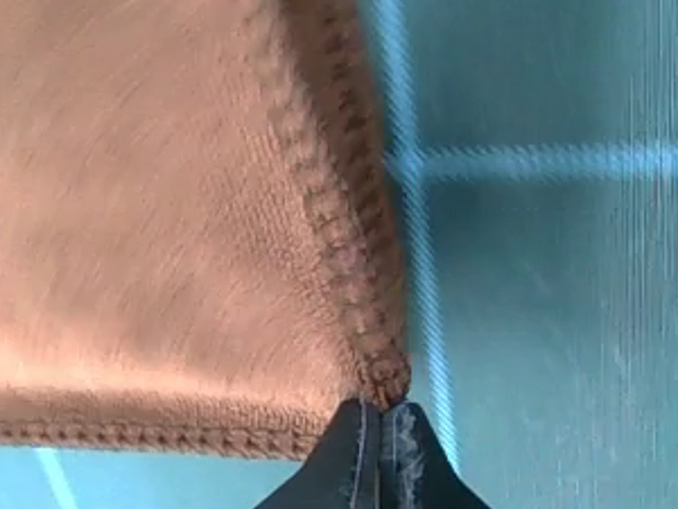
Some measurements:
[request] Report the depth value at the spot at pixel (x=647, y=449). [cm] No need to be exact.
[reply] About 16 cm.
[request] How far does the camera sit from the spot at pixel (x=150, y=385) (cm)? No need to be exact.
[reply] About 17 cm.
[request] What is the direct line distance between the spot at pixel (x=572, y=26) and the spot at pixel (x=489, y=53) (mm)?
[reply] About 13 mm.
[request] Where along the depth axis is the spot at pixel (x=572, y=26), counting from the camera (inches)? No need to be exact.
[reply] About 5 in.
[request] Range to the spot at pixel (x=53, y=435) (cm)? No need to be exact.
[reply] About 20 cm.
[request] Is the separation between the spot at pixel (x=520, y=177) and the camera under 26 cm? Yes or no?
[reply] Yes.
